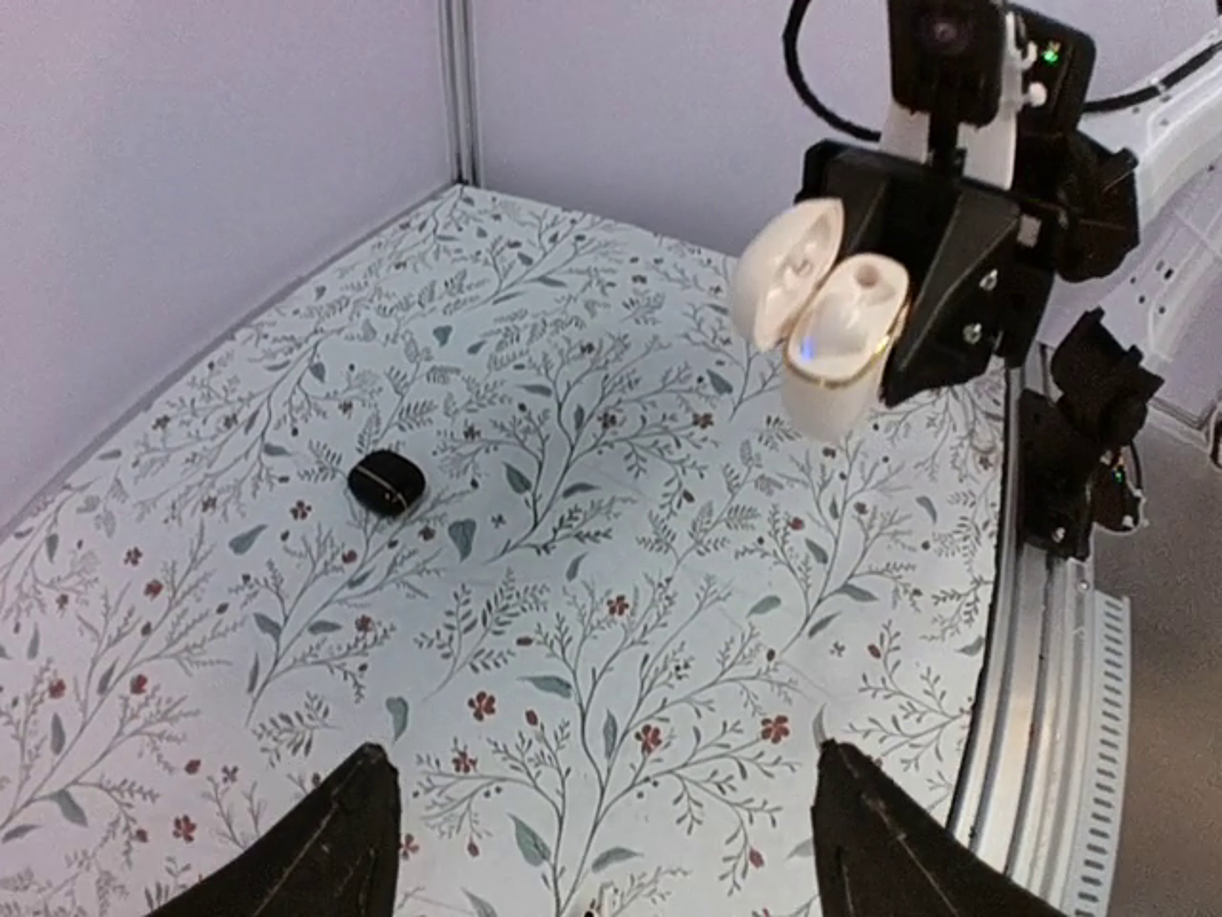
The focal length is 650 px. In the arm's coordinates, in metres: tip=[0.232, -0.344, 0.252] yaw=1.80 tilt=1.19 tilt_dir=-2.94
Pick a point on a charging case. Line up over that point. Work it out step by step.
Charging case: pixel (833, 319)
Going straight down, the gripper lands at: (572, 888)
Offset right in the picture ≈ 0.052 m
Offset up in the picture ≈ 0.097 m
Picture right, in the arm's axes = (cos(yaw), sin(yaw)) = (cos(1.80), sin(1.80)) = (-0.227, 0.974)
Picture up, in the arm's axes = (-sin(yaw), cos(yaw)) = (-0.974, -0.227)
Move = offset right × picture right + offset up × picture up = 0.052 × (-0.227, 0.974) + 0.097 × (-0.974, -0.227) = (-0.106, 0.029) m
Goal = tip + move = (0.232, -0.344) + (-0.106, 0.029) = (0.126, -0.315) m
Length of the move = √((-0.106)² + 0.029²) = 0.110 m
Lined up before moving (within 0.02 m)? 0.110 ≥ 0.02, so no
